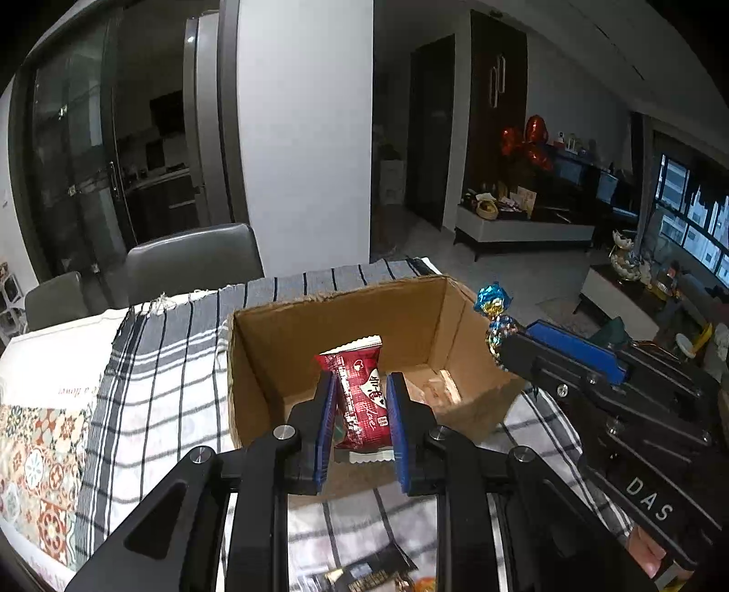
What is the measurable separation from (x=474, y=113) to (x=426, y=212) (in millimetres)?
1330

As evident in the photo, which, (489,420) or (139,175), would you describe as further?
(139,175)

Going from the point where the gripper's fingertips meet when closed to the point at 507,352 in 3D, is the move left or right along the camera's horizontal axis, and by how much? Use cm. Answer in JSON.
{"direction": "right", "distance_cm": 6.6}

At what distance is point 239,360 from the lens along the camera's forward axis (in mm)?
221

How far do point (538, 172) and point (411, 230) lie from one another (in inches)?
58.79

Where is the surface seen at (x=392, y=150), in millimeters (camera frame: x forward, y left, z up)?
(3152, -397, 2034)

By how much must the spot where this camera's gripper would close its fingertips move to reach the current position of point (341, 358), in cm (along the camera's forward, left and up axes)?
(0.0, 0.9, 1.2)

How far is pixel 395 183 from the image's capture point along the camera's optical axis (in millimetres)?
3247

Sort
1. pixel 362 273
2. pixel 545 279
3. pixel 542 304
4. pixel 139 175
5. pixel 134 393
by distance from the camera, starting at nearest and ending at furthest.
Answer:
pixel 134 393
pixel 362 273
pixel 542 304
pixel 545 279
pixel 139 175

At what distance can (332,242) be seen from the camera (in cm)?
140.0

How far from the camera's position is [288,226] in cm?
127.7

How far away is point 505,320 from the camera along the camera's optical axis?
12.6 cm

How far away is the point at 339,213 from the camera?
1.314 m

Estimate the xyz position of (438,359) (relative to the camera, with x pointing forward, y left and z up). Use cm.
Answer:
(35.3, -10.1, -6.4)

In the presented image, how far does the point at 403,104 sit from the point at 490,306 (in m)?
3.639

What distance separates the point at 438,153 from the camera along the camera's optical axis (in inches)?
96.28

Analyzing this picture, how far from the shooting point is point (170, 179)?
91.54 inches

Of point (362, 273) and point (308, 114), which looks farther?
point (308, 114)

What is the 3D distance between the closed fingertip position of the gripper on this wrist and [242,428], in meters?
0.096

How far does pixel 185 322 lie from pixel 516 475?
21.79 inches

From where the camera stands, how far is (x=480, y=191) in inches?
86.70

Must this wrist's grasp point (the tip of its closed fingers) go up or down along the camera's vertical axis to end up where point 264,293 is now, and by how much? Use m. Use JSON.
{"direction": "up", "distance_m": 0.068}

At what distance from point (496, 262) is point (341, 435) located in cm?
246.0

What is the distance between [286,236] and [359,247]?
38.8 centimetres

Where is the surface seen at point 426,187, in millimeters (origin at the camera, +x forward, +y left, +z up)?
(2838, -722, 1351)

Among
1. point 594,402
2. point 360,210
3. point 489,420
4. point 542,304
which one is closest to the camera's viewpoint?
point 594,402

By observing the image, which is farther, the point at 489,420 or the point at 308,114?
the point at 308,114
